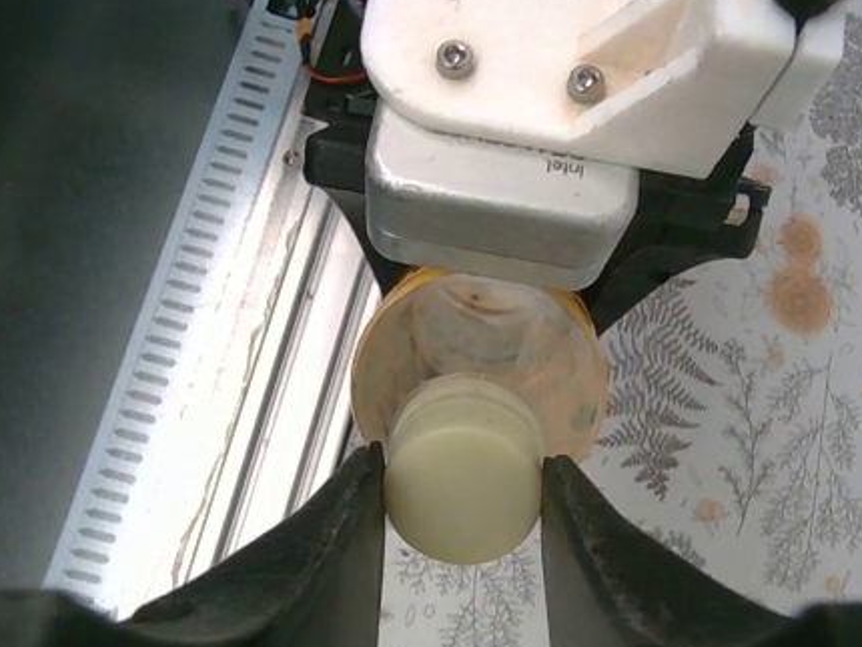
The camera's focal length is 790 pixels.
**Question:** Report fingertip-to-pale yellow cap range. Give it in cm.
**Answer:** 0.9cm

